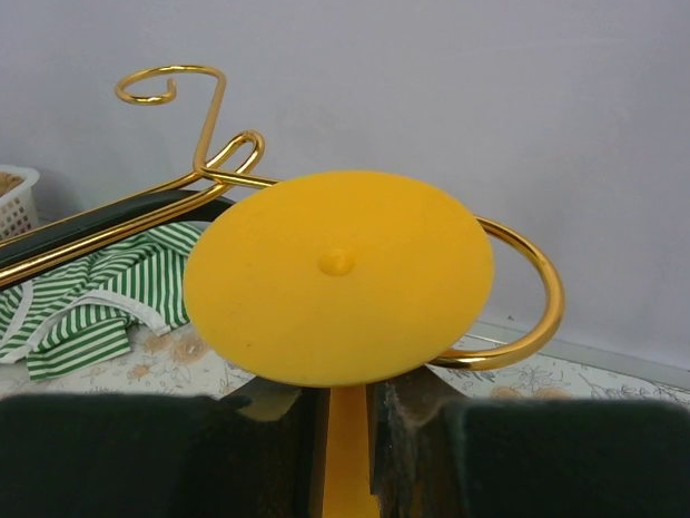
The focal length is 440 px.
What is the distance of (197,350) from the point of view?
455 millimetres

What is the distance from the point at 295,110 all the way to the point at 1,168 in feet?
1.508

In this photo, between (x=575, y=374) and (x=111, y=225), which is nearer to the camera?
(x=111, y=225)

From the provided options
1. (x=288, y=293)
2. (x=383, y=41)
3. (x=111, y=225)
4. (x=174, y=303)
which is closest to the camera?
(x=288, y=293)

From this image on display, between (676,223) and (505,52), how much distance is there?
18.4 cm

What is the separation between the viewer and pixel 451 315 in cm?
9.2

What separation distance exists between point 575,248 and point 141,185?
49.6cm

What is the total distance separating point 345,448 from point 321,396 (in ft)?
0.097

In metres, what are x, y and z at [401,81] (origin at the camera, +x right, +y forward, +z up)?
(0.044, 0.340, 0.138)

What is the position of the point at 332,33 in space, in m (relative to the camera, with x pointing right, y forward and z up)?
(-0.010, 0.336, 0.173)

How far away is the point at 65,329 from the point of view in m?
0.450

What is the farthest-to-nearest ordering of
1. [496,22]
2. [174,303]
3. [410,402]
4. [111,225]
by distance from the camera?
[174,303], [496,22], [111,225], [410,402]

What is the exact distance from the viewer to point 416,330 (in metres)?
0.090

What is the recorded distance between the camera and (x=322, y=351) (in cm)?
8.7

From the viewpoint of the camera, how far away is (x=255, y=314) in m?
0.092

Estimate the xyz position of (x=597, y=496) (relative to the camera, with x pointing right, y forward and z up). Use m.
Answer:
(0.018, 0.029, -0.017)

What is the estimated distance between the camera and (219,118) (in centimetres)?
43.3

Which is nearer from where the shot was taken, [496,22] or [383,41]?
[496,22]

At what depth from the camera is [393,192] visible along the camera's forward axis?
0.125 meters

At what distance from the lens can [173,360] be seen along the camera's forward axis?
44.7 centimetres

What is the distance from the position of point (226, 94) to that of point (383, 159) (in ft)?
0.528

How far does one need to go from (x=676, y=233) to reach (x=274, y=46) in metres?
0.352
